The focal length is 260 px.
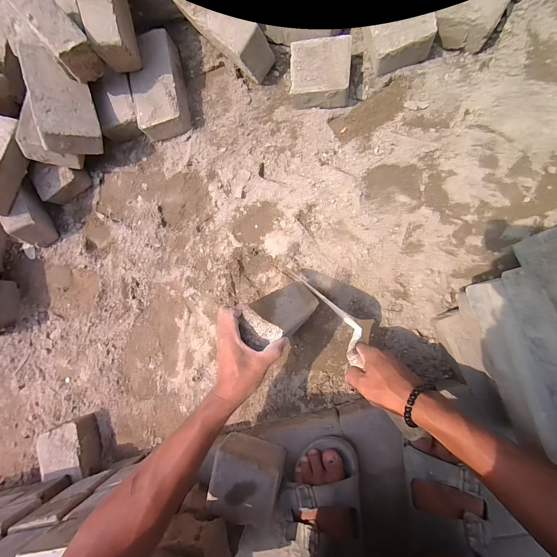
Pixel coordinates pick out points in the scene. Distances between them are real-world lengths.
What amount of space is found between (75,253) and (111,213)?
13.7cm

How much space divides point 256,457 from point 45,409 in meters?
0.568

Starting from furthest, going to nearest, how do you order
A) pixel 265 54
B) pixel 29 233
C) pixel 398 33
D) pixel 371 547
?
1. pixel 29 233
2. pixel 265 54
3. pixel 398 33
4. pixel 371 547

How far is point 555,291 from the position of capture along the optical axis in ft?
0.748

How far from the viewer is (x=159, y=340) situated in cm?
58.6

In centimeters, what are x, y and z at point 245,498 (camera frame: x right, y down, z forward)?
(-5.1, 33.3, 39.0)

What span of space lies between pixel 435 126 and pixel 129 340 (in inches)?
31.57

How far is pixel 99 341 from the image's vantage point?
61.5 centimetres

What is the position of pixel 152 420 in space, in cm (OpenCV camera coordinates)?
(-27.5, 31.0, 56.3)

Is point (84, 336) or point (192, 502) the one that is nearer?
point (192, 502)

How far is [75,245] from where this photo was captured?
64.7 centimetres

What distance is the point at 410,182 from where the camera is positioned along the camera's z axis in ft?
1.654

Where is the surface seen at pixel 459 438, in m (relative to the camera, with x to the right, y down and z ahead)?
(0.193, 0.171, 0.274)

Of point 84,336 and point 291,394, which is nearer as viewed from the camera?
point 291,394

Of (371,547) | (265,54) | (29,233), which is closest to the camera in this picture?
(371,547)

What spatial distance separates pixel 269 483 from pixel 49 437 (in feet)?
1.599

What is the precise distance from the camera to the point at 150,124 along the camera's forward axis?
56.1 cm

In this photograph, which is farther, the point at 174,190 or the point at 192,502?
the point at 174,190

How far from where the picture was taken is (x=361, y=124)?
0.535 meters

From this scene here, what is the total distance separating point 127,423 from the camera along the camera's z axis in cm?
57.1

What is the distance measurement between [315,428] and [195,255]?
0.424 m

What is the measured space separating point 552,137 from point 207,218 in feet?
2.177

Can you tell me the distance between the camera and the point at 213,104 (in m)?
0.597
